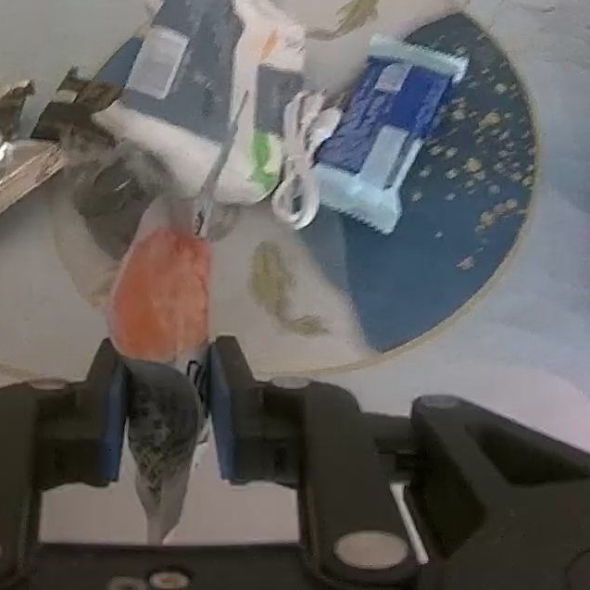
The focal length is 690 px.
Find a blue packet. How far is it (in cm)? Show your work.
Location: (405, 83)
Edges: (344, 109), (422, 145)
Span in the image = √((422 - 344)² + (145 - 109)²) = 86 px
True span ≈ 3.6 cm
Depth = focal length × true span / span in the image = 690 × 3.6 / 86 = 28.9 cm
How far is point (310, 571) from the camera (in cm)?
5.6
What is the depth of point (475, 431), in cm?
8.1
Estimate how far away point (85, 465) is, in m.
0.093
